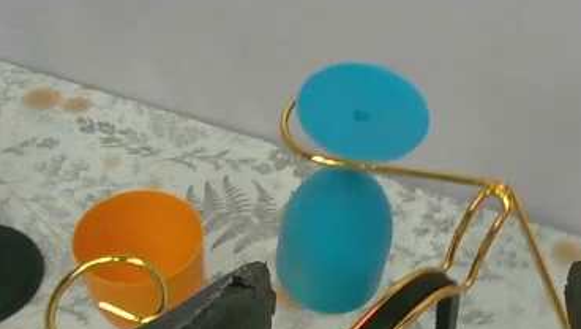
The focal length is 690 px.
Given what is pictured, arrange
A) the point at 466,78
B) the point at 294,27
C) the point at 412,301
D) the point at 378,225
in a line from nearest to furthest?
the point at 412,301, the point at 378,225, the point at 466,78, the point at 294,27

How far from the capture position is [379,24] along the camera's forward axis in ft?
2.082

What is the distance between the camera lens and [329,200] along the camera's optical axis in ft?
1.429

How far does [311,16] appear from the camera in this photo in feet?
2.165

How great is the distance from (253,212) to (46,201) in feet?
0.657

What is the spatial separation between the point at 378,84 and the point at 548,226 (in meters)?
0.397

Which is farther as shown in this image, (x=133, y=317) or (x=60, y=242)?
(x=60, y=242)

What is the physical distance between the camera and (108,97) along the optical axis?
845 mm

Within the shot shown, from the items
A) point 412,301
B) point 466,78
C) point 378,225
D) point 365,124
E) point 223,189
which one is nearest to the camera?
point 412,301

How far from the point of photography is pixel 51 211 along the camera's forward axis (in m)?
0.717

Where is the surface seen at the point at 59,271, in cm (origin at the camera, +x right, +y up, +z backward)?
(-20.4, -9.7, -66.3)

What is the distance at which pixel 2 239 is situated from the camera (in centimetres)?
66.9

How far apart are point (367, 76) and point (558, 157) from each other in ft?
1.081

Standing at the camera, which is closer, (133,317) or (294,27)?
(133,317)

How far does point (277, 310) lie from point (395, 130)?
0.300m

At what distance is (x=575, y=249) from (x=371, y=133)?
0.409m

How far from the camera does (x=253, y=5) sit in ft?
2.235

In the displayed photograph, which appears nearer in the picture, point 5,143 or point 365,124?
point 365,124

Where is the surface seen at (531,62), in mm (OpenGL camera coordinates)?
(217, 93, -591)

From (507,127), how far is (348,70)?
302 mm

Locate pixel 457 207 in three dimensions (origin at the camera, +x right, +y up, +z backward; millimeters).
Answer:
(181, -47, -720)

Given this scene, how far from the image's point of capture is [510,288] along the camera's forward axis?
0.642m

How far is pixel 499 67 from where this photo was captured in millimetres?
608
